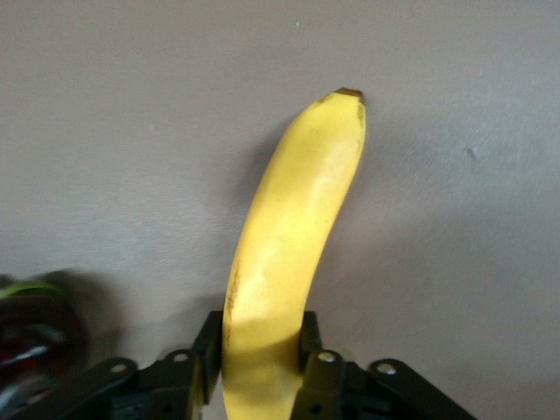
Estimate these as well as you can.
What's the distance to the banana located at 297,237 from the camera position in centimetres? Its depth is about 12.9 centimetres.
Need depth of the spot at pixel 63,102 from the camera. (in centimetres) Roughly 16.7 centimetres.
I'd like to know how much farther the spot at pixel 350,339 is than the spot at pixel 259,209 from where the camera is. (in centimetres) Roughly 4.0 centimetres farther from the camera.
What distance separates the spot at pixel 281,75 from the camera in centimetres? Approximately 16.7 centimetres.
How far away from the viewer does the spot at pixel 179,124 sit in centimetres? I'd say 16.8 centimetres.
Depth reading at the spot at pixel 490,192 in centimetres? Roughly 17.0 centimetres from the viewpoint.
